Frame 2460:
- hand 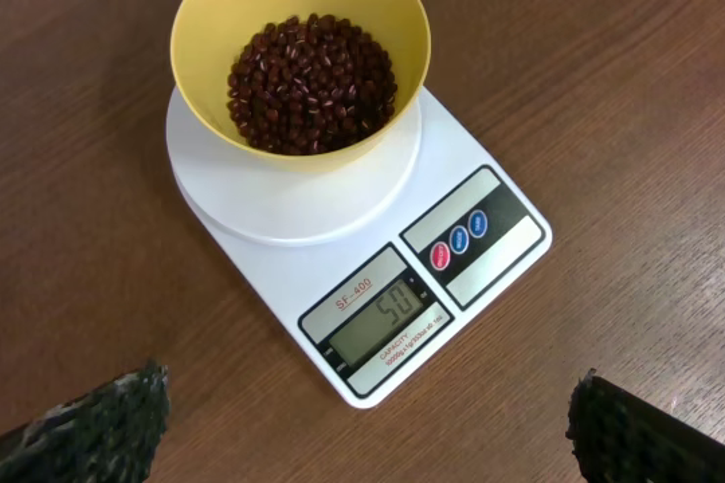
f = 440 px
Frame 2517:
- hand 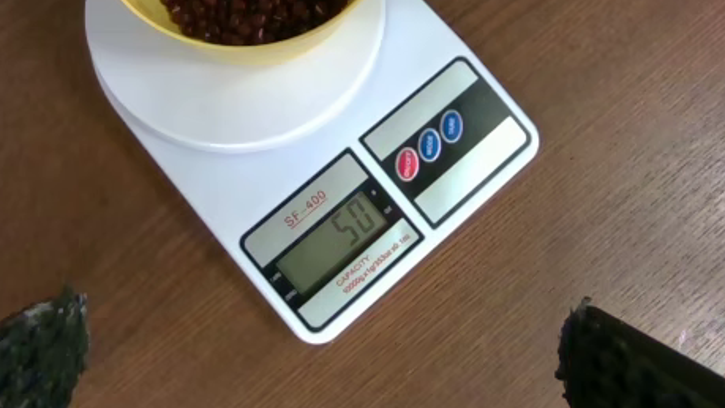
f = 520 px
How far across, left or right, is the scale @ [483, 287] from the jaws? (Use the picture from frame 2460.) Right by 0.061 m.
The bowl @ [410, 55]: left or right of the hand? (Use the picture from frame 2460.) Right.
